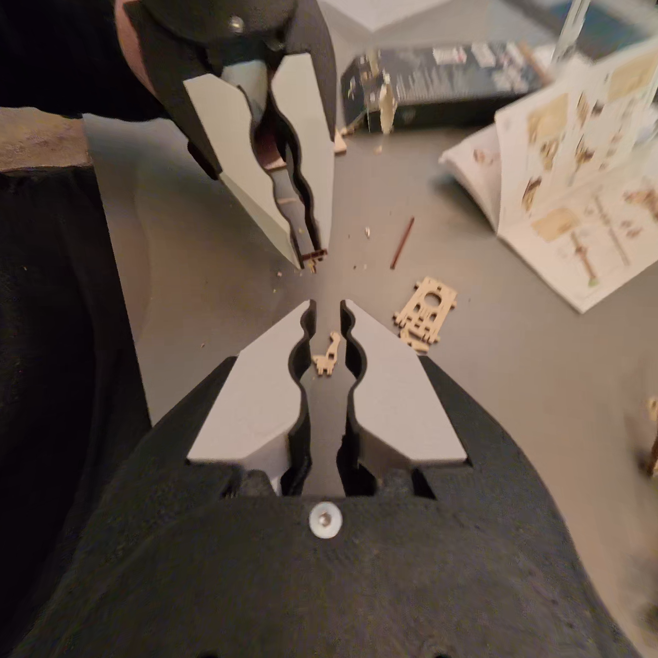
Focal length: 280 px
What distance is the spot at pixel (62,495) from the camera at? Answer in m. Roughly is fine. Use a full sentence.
Measured from the camera, the spot at pixel (62,495) is 0.15 metres away.
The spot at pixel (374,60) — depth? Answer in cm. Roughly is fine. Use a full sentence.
The range from the camera to the spot at pixel (374,60) is 29 centimetres.
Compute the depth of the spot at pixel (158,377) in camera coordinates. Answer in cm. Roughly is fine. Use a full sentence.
The spot at pixel (158,377) lies at roughly 19 centimetres from the camera.
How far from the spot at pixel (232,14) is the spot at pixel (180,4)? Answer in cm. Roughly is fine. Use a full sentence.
In the real scene, the spot at pixel (180,4) and the spot at pixel (232,14) are separated by 2 centimetres, point to point.
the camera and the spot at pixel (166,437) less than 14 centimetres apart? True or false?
True.
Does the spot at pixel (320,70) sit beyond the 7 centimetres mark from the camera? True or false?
True.
